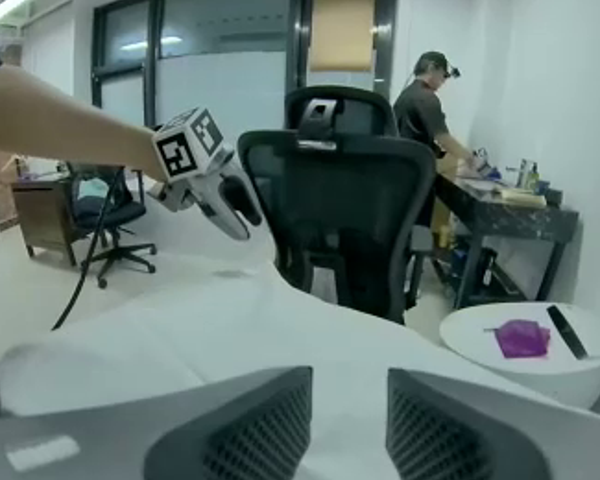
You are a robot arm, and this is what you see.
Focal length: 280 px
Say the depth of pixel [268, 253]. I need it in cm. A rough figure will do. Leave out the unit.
238
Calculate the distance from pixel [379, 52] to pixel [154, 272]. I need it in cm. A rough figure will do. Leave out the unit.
268
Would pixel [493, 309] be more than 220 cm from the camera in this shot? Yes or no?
no
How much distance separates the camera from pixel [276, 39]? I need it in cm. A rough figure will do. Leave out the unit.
230
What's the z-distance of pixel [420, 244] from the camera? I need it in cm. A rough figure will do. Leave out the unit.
96
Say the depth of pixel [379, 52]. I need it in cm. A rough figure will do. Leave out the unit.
216
